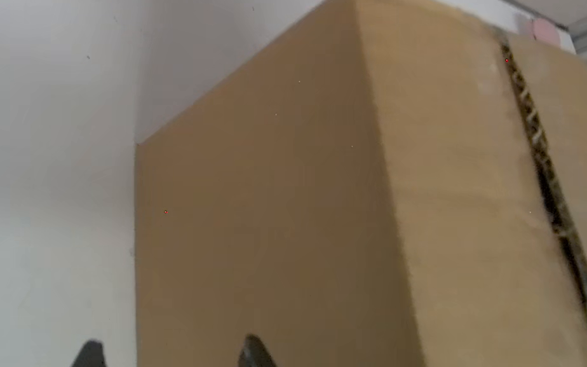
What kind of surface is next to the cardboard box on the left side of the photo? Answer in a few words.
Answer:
A plain, whitish surface
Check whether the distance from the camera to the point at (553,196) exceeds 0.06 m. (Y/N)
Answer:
Y.
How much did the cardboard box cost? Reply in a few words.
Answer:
Can't tell from the photo
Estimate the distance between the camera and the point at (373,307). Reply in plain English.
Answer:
0.12 m or so.
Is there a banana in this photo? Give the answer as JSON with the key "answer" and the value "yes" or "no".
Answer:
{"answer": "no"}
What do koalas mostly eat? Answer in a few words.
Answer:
Eucalyptus leaves
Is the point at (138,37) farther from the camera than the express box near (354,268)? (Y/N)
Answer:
Y.
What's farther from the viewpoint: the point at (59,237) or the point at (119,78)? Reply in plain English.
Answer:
That's the point at (119,78).
